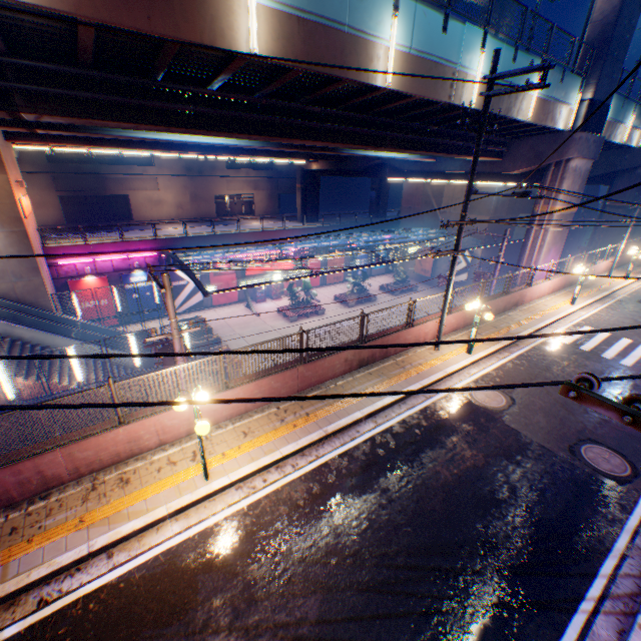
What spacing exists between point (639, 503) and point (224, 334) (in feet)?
83.2

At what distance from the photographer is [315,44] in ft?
30.2

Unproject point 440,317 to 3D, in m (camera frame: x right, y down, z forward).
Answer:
(4.80, -0.10, 12.84)

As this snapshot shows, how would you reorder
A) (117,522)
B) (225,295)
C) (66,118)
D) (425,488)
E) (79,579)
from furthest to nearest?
(225,295) > (66,118) > (425,488) > (117,522) > (79,579)

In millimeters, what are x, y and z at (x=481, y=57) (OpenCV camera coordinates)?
(6489, -10613, 12938)

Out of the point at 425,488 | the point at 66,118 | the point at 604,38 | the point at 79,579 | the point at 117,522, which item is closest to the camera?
the point at 79,579

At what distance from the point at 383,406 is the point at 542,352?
8754 mm

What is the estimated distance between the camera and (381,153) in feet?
74.7

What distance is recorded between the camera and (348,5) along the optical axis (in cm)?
930

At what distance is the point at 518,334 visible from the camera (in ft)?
49.5

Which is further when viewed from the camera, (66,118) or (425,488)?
(66,118)

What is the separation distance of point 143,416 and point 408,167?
28.6 meters

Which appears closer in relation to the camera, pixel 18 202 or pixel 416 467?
pixel 416 467

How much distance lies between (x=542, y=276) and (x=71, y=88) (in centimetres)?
2716

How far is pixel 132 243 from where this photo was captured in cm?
2630

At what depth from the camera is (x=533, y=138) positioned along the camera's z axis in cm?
2030

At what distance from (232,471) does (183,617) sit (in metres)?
2.73

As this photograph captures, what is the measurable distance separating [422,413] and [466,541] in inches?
154

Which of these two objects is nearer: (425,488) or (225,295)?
(425,488)

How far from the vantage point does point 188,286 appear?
30.0 metres

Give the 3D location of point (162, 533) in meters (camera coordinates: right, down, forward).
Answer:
(-3.22, 4.35, 6.55)

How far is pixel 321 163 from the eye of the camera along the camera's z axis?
1497 inches

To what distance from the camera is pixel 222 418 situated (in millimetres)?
9117
